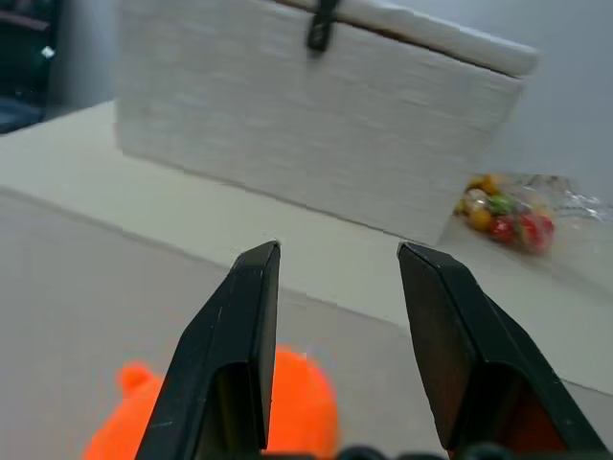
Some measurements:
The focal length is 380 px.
camera range to the surface at (150, 259) (millimetres) = 268
farther one between the surface at (545, 206) and the surface at (182, 126) = surface at (545, 206)
closer: the surface at (169, 43) or the surface at (197, 271) = surface at (197, 271)
the surface at (461, 332) distance from viewpoint (millimetres) = 65
distance from the surface at (169, 43) to the surface at (461, 332) (millimetres) = 341
sensor-to-surface at (213, 144) distance (millimetres) = 358
the surface at (197, 271) ↔ the surface at (150, 259) distance (millimetres) = 34
